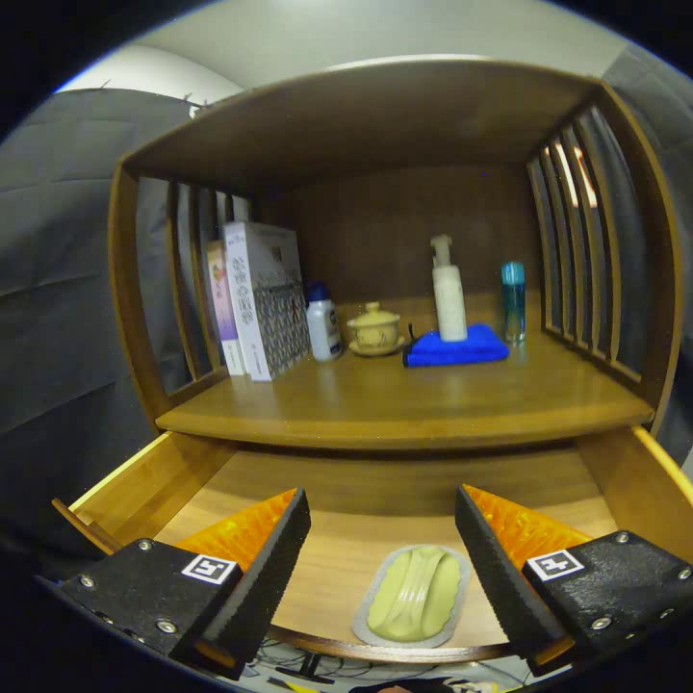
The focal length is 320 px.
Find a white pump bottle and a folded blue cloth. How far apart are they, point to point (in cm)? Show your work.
White pump bottle: pixel (448, 295), depth ≈ 45.3 cm
Folded blue cloth: pixel (456, 348), depth ≈ 40.2 cm
Gap across the image ≈ 9.4 cm
Depth gap = 45.3 − 40.2 = 5.1 cm
Straight-line distance = √(gap across the image² + depth gap²) = √(9.4² + 5.1²) = 10.7 cm
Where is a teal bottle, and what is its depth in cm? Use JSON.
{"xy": [513, 300], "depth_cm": 42.9}
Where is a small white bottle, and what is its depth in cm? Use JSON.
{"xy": [322, 326], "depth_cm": 45.0}
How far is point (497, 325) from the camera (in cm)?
53.4
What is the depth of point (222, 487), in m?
0.335
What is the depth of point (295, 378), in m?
0.411
